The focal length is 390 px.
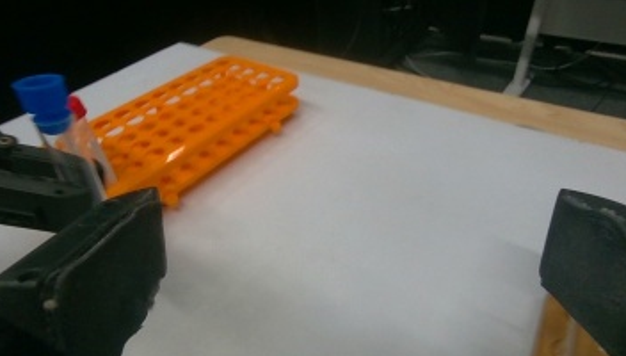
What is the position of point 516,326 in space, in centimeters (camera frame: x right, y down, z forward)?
(12.5, 9.1, 23.5)

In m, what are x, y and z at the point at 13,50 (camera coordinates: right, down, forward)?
(-0.735, -0.312, 0.942)

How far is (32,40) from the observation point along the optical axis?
97.3 centimetres

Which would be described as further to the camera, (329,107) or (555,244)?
(329,107)

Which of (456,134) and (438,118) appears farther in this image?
(438,118)

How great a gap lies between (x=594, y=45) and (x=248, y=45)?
5.935ft

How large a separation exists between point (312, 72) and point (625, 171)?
1.282 ft

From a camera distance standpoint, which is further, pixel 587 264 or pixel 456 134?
pixel 456 134

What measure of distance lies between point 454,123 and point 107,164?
33.0 cm

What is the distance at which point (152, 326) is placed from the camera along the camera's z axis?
25.5 centimetres

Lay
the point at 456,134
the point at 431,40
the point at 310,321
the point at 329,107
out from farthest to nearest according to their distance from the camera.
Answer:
the point at 431,40 → the point at 329,107 → the point at 456,134 → the point at 310,321

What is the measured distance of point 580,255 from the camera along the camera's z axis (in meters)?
0.075

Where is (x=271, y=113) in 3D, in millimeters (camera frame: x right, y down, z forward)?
(-44, -69, 414)

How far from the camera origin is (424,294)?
257 mm

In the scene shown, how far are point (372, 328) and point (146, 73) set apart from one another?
1.639 ft

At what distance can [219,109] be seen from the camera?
0.376 meters

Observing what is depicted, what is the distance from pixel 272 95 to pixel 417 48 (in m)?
1.856

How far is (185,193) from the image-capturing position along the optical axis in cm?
35.8

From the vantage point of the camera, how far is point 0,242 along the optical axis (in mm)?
327

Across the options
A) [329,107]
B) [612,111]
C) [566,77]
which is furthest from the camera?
[566,77]

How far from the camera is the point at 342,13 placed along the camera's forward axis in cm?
154.1

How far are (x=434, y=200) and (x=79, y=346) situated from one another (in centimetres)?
29.9

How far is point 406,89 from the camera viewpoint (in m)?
0.510
